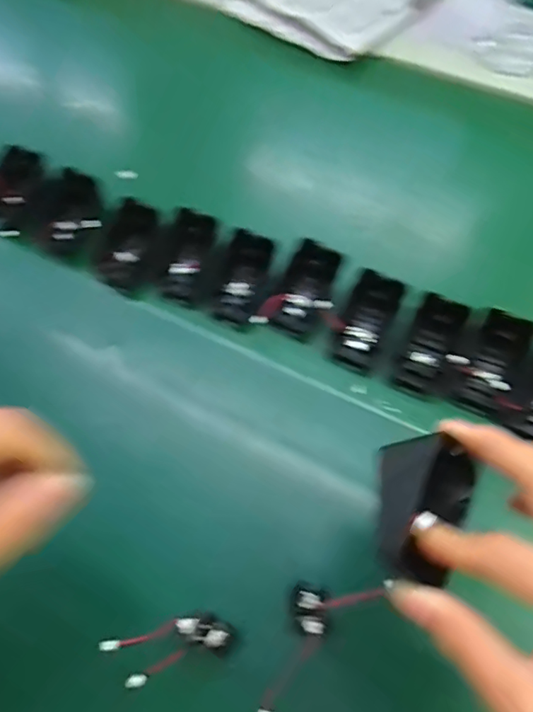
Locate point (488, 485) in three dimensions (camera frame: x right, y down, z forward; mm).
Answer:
(108, 63, 258)

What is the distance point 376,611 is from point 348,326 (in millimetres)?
206

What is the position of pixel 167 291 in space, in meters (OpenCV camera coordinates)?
(-0.084, -0.054, 0.449)

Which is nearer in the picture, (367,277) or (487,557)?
(487,557)

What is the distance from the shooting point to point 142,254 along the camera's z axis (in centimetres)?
45.0

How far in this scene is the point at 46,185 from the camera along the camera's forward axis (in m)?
0.47

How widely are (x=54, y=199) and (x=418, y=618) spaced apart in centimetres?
43.5

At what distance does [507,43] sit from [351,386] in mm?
443

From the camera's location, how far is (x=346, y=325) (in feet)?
1.36

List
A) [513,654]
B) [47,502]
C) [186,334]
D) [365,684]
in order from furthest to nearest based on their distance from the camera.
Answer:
1. [186,334]
2. [365,684]
3. [47,502]
4. [513,654]

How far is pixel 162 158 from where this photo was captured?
1222 mm

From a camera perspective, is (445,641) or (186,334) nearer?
(445,641)

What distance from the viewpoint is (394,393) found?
40.5 cm

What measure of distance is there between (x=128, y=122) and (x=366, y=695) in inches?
45.94

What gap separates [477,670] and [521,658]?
17 millimetres

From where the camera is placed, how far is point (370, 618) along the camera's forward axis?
36.5cm

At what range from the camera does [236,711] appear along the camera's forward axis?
13.81 inches

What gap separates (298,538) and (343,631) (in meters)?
0.07

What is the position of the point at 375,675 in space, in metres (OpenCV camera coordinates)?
(0.072, 0.213, 0.352)

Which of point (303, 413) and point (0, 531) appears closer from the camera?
point (0, 531)

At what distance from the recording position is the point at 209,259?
43.5 centimetres

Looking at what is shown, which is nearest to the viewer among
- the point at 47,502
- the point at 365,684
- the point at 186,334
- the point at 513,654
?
the point at 513,654

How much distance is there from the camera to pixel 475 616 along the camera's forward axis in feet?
0.70
